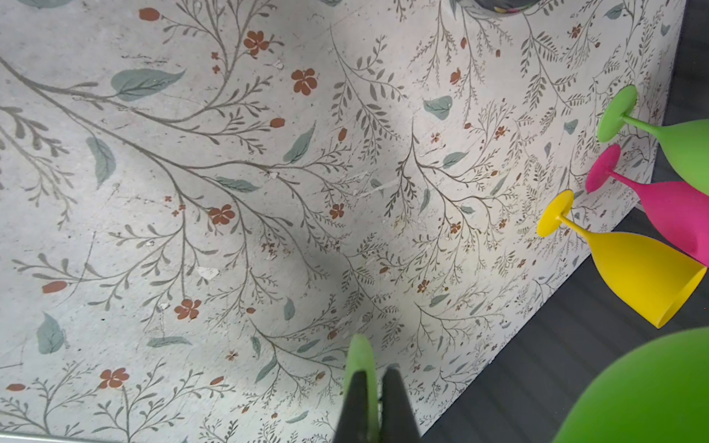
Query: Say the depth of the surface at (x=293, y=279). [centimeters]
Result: Somewhere near 31.3cm.
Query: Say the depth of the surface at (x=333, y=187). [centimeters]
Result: Somewhere near 28.1cm.
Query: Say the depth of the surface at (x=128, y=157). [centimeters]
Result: Somewhere near 19.8cm.
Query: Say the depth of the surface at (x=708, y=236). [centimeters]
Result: Somewhere near 41.0cm.
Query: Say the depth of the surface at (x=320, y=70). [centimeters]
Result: Somewhere near 22.4cm.
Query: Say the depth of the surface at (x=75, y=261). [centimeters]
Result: Somewhere near 21.5cm.
